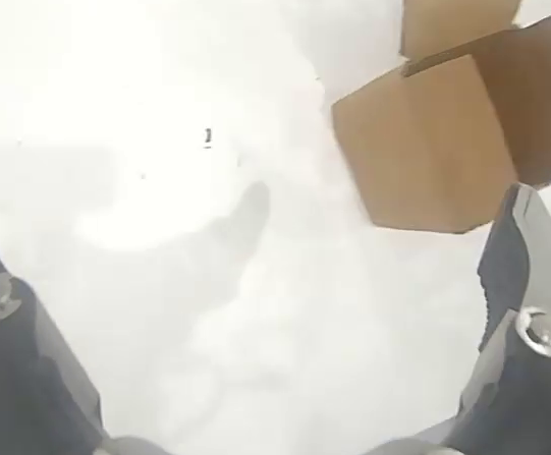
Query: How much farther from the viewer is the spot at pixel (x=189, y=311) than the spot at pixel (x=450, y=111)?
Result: The spot at pixel (x=189, y=311) is 0.060 m farther back.
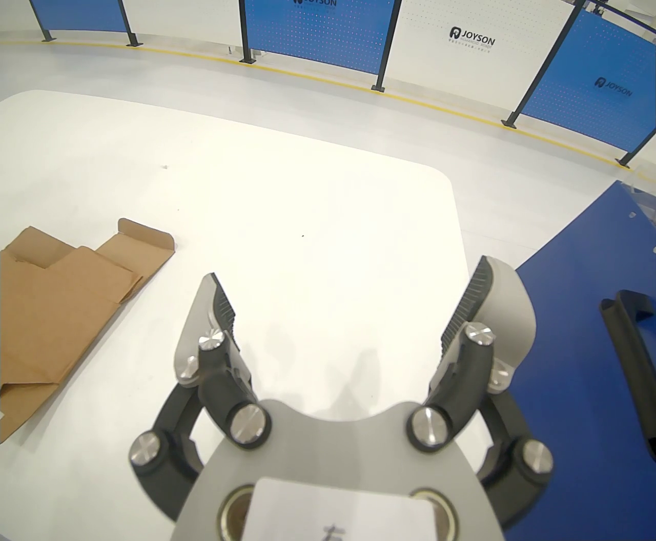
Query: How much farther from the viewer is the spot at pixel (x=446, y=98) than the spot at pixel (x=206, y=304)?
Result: The spot at pixel (x=446, y=98) is 2.544 m farther back.
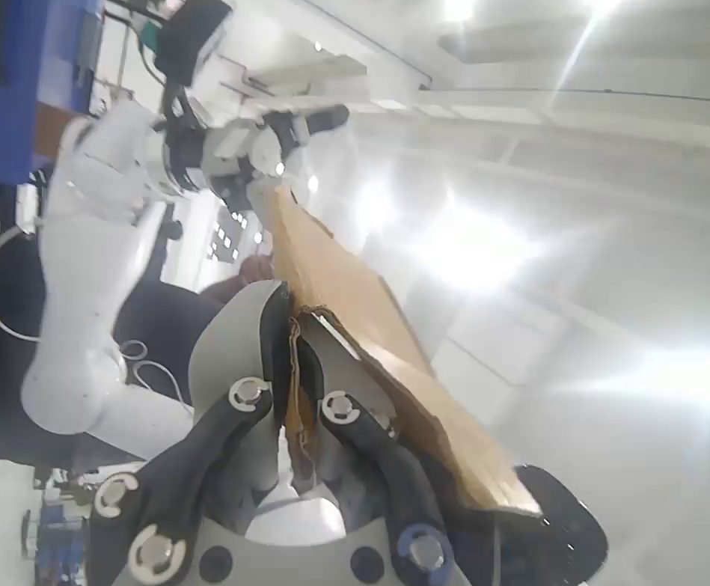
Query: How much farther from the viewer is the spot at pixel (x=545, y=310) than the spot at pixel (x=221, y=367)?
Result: The spot at pixel (x=545, y=310) is 4.772 m farther back.
